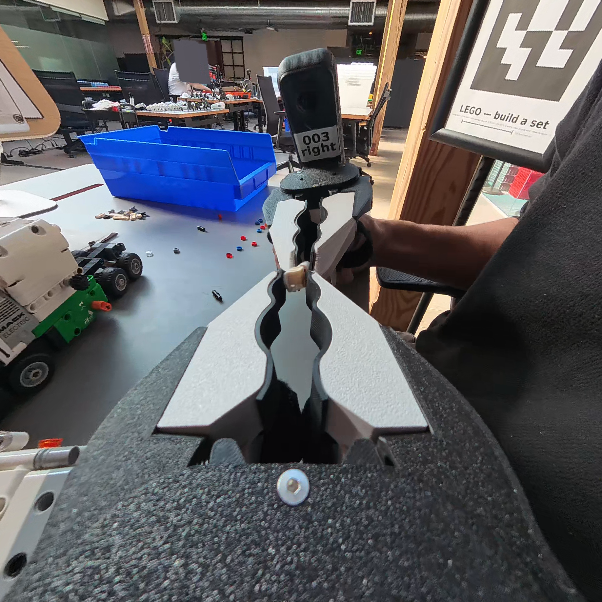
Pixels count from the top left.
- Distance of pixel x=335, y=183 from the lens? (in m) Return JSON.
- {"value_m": 0.222}
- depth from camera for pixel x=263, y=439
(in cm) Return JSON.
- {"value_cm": 17.0}
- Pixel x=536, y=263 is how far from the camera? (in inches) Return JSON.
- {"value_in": 7.0}
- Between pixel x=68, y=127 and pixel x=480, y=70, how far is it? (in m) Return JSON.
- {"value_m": 4.498}
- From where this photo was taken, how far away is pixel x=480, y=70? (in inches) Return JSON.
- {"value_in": 18.7}
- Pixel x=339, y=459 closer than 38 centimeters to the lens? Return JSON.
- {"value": true}
